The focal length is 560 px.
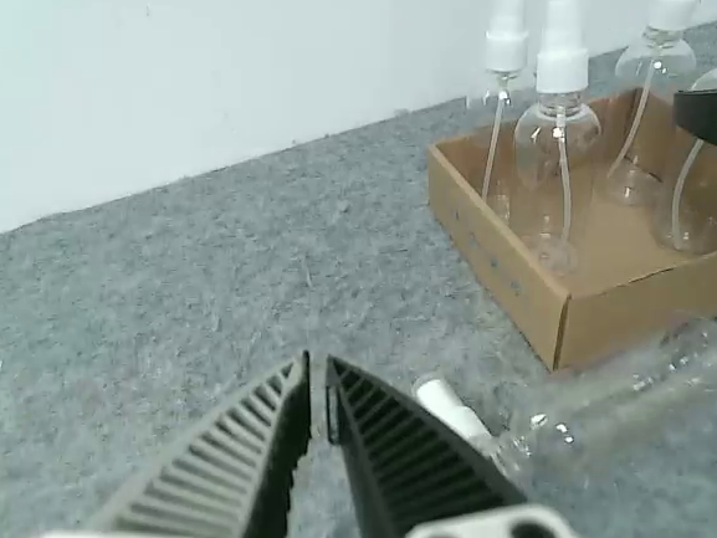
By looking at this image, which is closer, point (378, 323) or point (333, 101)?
point (378, 323)

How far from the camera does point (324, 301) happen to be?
28.4cm

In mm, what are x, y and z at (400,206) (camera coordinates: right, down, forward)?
(25, -37, 329)

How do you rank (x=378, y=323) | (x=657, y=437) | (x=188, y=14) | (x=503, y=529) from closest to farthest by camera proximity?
1. (x=503, y=529)
2. (x=657, y=437)
3. (x=378, y=323)
4. (x=188, y=14)

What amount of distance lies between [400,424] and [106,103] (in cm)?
36.3

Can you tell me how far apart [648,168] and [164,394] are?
0.280 metres

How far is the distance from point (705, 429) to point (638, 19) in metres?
0.394

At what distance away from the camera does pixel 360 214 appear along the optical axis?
328mm

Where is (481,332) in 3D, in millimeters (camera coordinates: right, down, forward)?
(57, 29, 256)

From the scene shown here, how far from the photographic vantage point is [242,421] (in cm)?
10.4

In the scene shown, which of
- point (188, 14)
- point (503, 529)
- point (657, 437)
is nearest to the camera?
point (503, 529)

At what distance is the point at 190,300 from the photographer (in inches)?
11.79

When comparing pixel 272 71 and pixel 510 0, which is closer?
pixel 510 0

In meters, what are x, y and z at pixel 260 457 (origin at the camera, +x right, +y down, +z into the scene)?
(-0.016, 0.031, 0.093)

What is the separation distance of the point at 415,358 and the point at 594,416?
0.251 ft

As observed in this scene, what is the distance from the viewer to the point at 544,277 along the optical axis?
0.217 metres

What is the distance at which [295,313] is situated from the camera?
0.281 meters

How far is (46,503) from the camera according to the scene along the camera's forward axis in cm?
23.1

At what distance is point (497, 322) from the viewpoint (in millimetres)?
258

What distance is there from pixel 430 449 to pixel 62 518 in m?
0.195

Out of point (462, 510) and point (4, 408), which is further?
point (4, 408)

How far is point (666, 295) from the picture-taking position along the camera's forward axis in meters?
0.221

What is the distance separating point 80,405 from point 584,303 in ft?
0.742
